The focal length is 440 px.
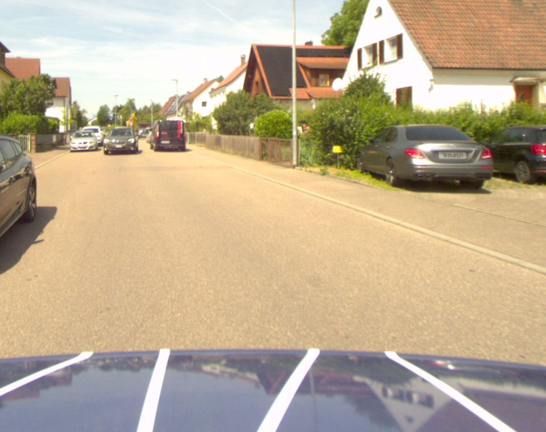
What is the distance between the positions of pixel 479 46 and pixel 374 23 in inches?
204

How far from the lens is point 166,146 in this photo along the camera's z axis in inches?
1013

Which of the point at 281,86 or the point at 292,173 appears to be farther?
the point at 281,86

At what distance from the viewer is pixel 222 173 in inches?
605

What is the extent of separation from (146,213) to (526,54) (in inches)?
849

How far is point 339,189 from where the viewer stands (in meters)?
11.6

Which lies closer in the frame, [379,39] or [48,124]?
[379,39]

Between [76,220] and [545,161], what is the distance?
1064 cm

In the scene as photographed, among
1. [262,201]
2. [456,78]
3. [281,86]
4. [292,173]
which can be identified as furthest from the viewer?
[281,86]

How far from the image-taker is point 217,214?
8.42 metres

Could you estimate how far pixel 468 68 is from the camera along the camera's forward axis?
21.2m

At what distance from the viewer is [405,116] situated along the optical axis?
15.2 metres

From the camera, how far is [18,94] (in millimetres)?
27114

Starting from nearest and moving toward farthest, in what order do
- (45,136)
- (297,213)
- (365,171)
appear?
(297,213)
(365,171)
(45,136)

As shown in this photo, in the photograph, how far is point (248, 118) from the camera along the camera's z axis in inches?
1037

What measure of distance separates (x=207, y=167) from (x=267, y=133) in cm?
418

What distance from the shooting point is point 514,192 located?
465 inches

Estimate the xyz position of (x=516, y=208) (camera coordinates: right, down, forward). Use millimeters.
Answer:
(4361, -268, 9762)

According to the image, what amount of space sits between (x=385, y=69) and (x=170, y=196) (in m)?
17.8

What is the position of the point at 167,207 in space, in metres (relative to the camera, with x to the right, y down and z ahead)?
(-2.21, -0.14, 8.97)

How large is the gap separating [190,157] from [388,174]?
13.5 meters

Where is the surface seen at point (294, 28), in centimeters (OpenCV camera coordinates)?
(69, -620, 1444)

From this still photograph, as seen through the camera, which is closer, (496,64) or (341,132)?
(341,132)
